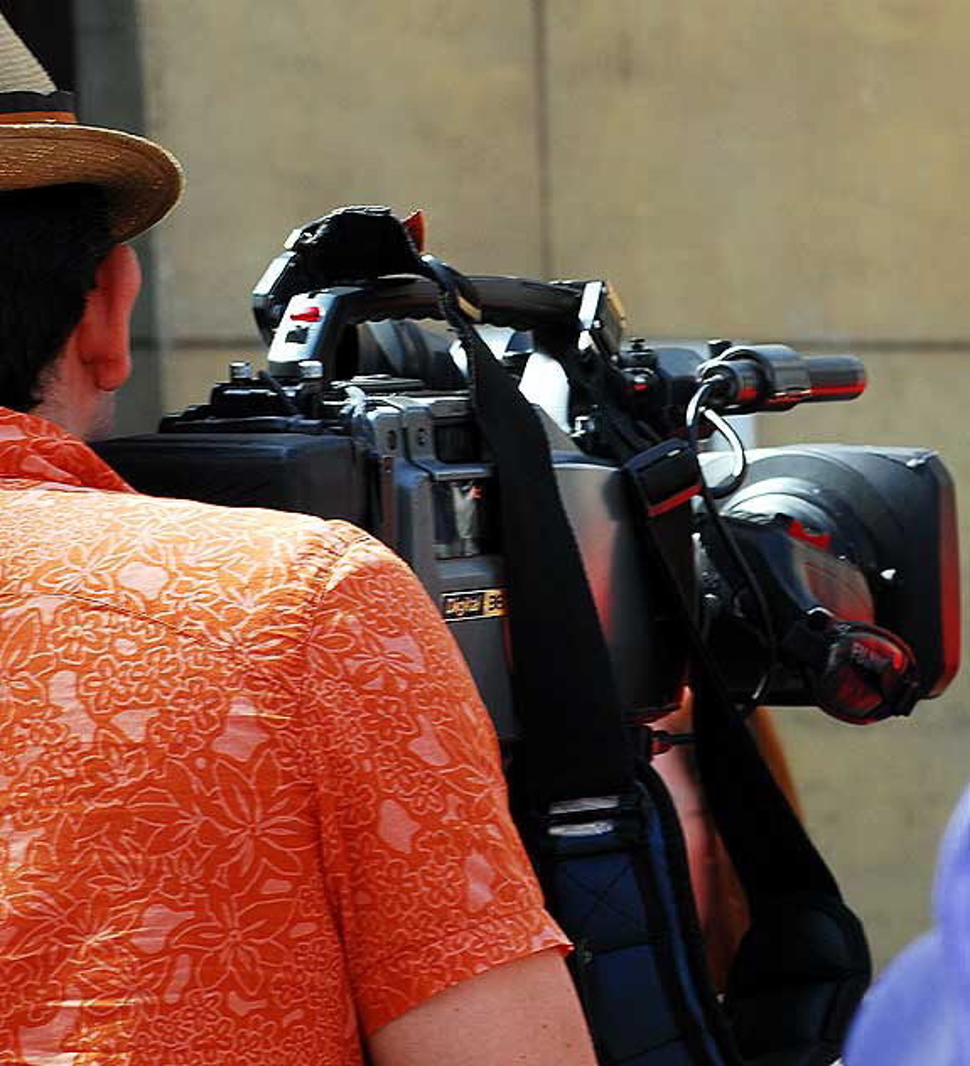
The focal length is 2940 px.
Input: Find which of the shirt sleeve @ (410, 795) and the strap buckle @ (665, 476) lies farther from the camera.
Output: The strap buckle.
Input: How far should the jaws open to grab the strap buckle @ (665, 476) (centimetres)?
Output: Around 4.2 cm.
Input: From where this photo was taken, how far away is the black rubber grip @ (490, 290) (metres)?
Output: Around 1.619 m.
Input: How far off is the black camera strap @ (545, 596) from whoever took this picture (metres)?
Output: Around 1.501 m.
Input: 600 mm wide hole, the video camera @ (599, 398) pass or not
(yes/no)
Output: Yes.
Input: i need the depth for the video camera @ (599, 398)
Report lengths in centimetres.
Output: Around 165.9 cm.
